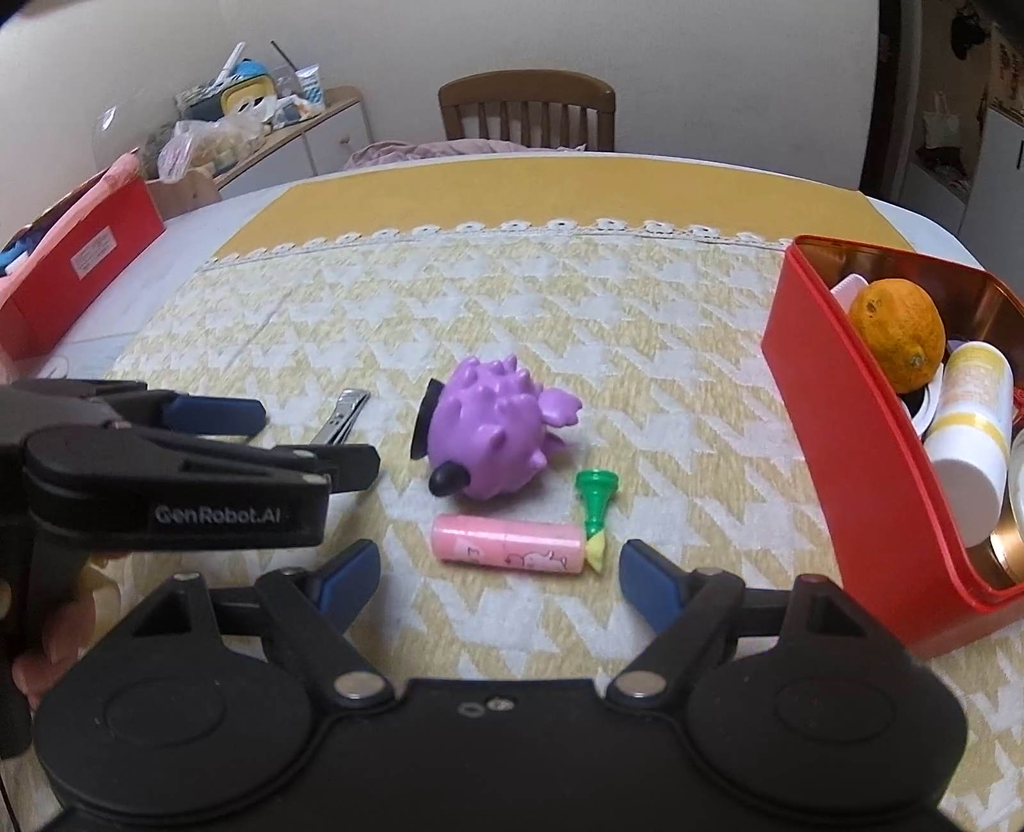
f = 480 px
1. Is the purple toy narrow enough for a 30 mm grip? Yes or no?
no
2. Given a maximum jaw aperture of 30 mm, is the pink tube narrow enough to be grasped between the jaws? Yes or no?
yes
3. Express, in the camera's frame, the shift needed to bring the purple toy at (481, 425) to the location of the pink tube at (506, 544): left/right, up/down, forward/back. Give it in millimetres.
right 8, down 39, forward 1
